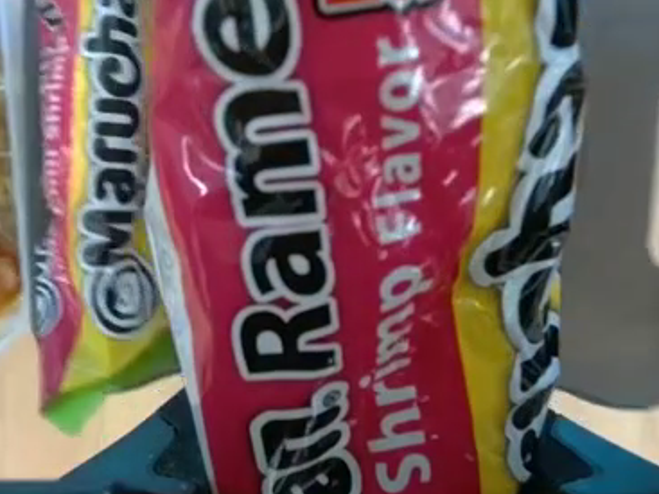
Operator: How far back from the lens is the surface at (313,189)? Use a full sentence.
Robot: The distance between the lens and the surface at (313,189) is 5.6 centimetres.
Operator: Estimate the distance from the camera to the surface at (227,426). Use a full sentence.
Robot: In this image, the depth of the surface at (227,426) is roughly 6.1 centimetres.
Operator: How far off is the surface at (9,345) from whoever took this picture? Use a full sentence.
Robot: In this image, the depth of the surface at (9,345) is roughly 25.3 centimetres.
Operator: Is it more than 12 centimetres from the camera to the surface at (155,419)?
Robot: No
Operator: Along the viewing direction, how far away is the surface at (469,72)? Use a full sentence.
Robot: The surface at (469,72) lies at roughly 5.7 centimetres from the camera.
